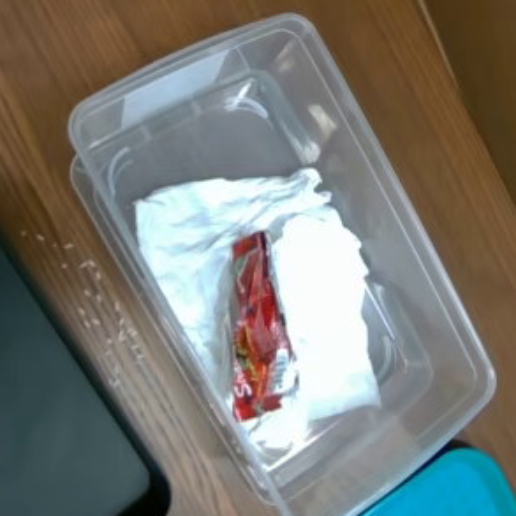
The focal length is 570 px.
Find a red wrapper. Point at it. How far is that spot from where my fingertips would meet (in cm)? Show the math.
Where the fingertips would meet: at (262, 429), depth ≈ 9.5 cm
Red wrapper: at (263, 354), depth ≈ 41.3 cm
Forward = object depth - fingertip depth = 41.3 - 9.5 = 31.8 cm
Right of the fingertips ≈ -0.3 cm
Down from the fingertips ≈ 5.8 cm
Total distance = √(forward² + right² + down²) = √(31.8² + (-0.3)² + 5.8²) = 32.3 cm
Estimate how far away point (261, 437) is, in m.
0.436
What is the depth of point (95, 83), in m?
0.448
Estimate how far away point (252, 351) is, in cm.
41.0
